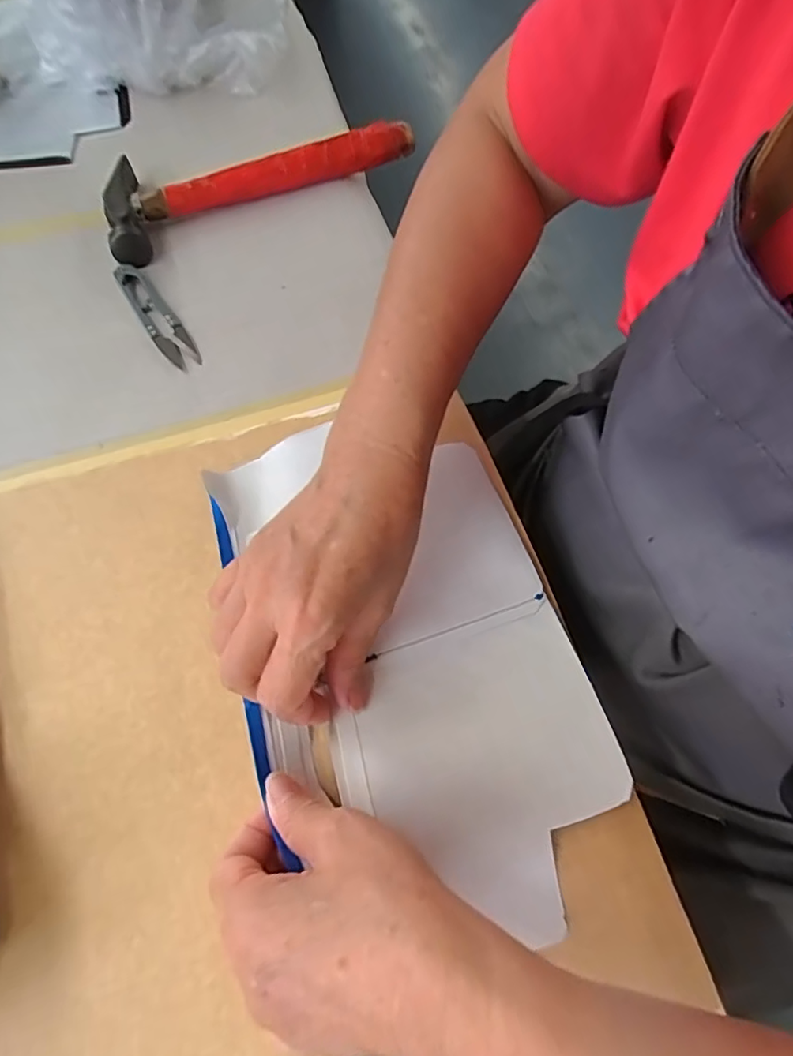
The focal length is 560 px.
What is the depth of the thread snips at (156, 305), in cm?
39.7
